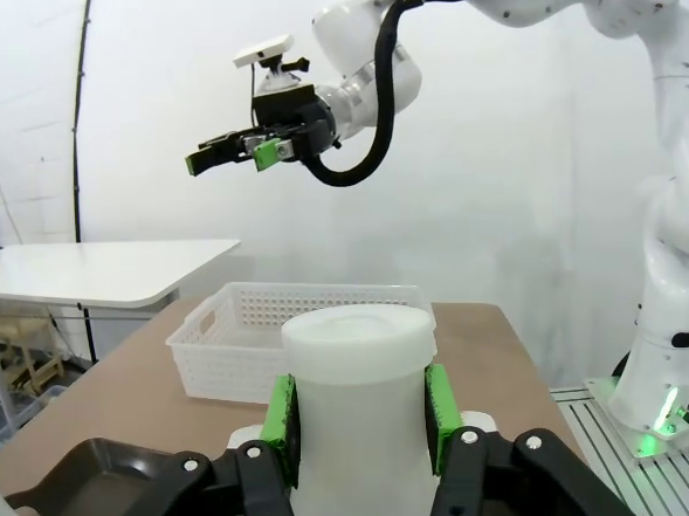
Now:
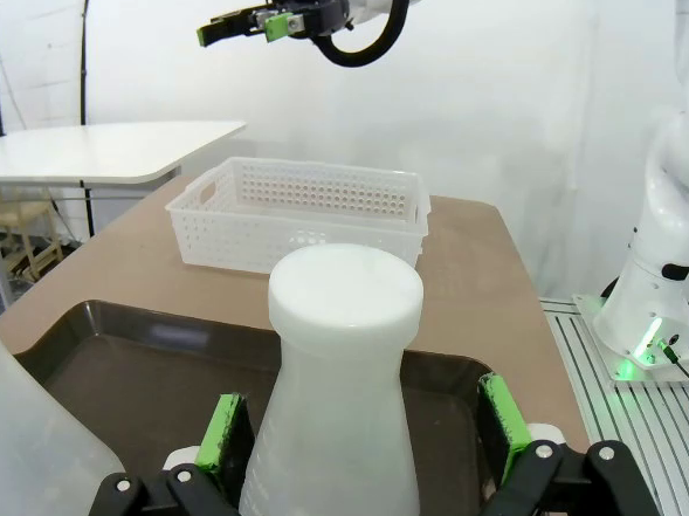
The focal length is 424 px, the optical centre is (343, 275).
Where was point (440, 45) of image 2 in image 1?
[423, 145]
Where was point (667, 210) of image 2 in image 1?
[668, 279]
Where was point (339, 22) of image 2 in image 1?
[327, 143]
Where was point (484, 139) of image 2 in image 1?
[476, 234]
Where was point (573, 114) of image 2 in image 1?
[560, 195]
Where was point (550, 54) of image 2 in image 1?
[531, 139]
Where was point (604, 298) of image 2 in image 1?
[616, 378]
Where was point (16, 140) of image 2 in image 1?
[13, 256]
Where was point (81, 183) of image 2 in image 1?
[78, 305]
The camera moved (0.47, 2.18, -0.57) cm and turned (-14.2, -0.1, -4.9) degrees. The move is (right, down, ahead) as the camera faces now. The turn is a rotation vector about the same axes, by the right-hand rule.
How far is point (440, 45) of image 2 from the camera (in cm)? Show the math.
In image 1: (423, 145)
Lens distortion: too large to triangulate
Depth by eye ≈ 124.3 cm
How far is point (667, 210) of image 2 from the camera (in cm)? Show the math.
In image 1: (668, 279)
Lens distortion: too large to triangulate
Depth by eye ≈ 47.6 cm
